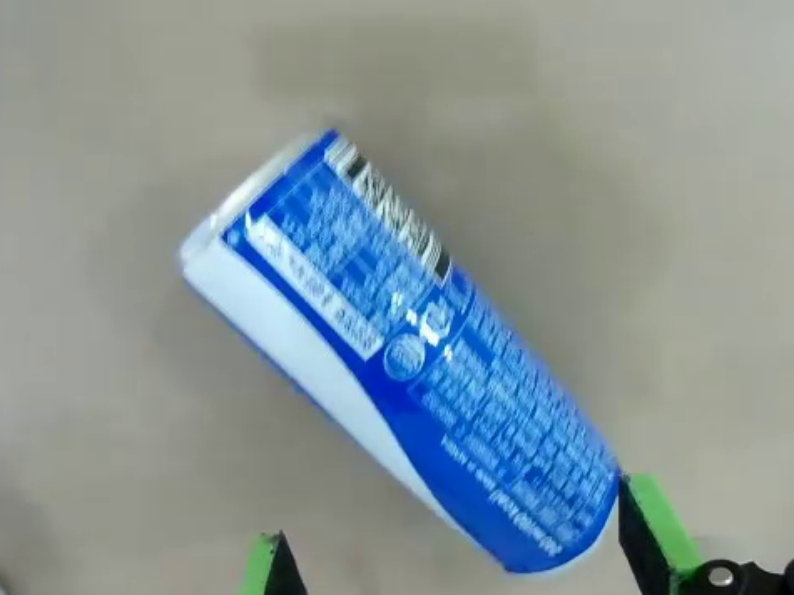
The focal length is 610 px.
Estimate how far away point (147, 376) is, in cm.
16.9
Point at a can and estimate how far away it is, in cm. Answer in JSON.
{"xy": [315, 258], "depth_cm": 12.5}
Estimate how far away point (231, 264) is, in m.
0.122
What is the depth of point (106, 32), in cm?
13.5
